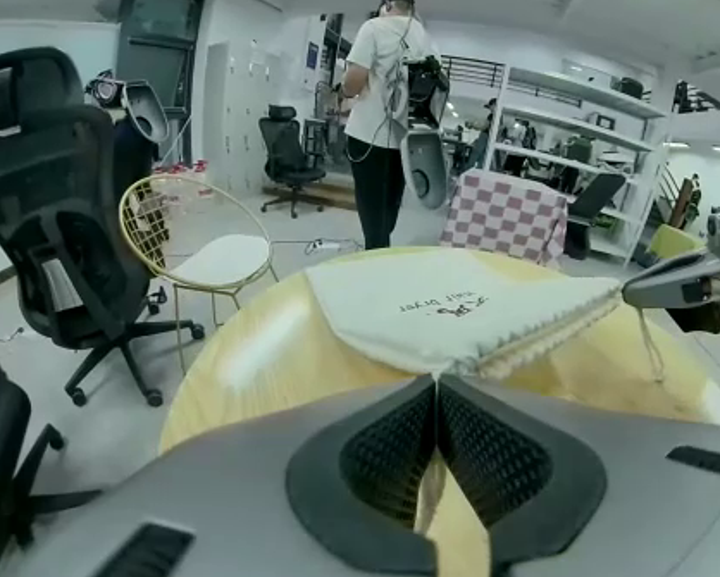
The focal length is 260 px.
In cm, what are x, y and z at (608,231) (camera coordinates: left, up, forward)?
(-339.1, 71.1, 248.6)

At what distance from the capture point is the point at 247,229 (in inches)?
95.01

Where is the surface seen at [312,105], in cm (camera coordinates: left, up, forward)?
(106.5, 337.3, 433.3)

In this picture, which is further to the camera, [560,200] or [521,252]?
[521,252]

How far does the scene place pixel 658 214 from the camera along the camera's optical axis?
11.095 ft

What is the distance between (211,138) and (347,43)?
465.1 centimetres

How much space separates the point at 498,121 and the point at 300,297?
9.180ft

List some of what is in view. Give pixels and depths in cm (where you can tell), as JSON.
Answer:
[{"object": "bag", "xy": [440, 305]}, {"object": "person", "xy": [383, 119], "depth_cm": 119.4}]

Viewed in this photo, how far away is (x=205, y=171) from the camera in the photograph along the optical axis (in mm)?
2727

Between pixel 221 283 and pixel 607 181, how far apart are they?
2.187 m

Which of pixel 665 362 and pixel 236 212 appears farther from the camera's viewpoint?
pixel 236 212

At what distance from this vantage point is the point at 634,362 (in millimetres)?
208

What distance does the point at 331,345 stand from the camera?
25.8cm

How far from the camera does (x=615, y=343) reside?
23.8cm

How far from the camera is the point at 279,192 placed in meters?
3.403

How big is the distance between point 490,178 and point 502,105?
5.228 ft

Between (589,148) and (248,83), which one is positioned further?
(248,83)

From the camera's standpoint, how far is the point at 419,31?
3.109 feet
